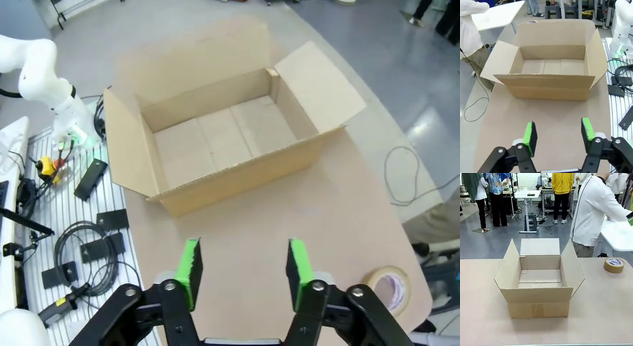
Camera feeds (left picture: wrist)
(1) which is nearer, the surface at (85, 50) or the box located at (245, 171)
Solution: Of the box located at (245, 171) and the surface at (85, 50), the one nearer the lens is the box located at (245, 171).
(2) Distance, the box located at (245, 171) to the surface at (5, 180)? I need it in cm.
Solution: Between the box located at (245, 171) and the surface at (5, 180), the distance is 99 cm.
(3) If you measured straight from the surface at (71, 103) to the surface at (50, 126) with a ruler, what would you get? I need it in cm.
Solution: From the surface at (71, 103) to the surface at (50, 126) it is 33 cm.
